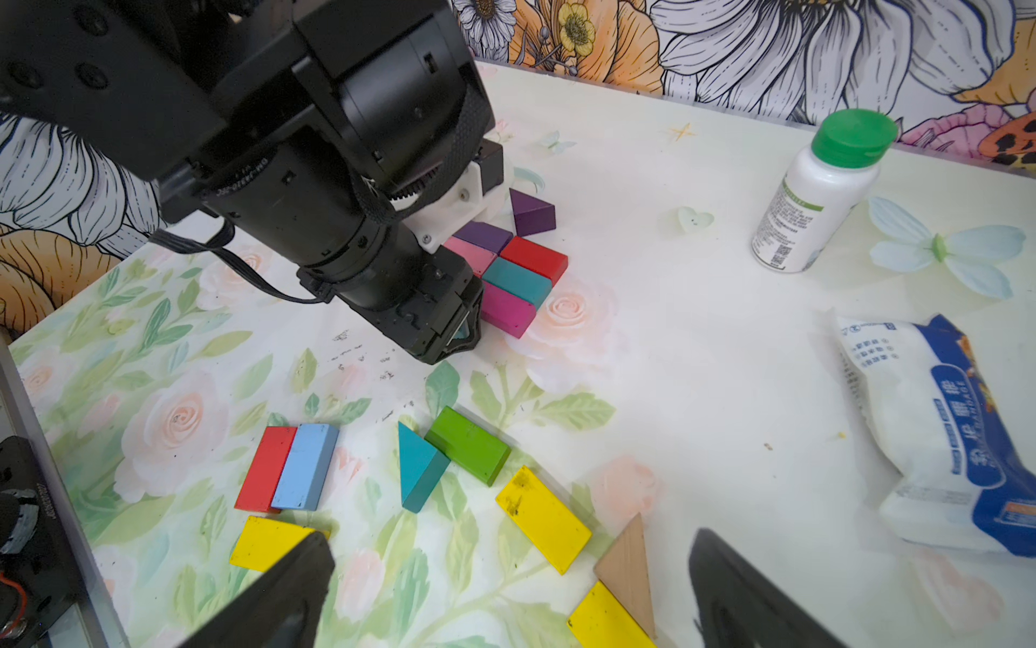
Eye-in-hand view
| distance from camera to the yellow rectangle near column 526, row 500 | 24.0 cm |
| true width of the yellow rectangle near column 526, row 500 | 2.9 cm |
| more distant of the white bottle / the tan triangle | the white bottle |
| the white bottle width | 5.0 cm |
| the light-blue block near column 300, row 484 real width | 3.2 cm |
| the red block near column 275, row 446 depth estimate | 28.6 cm |
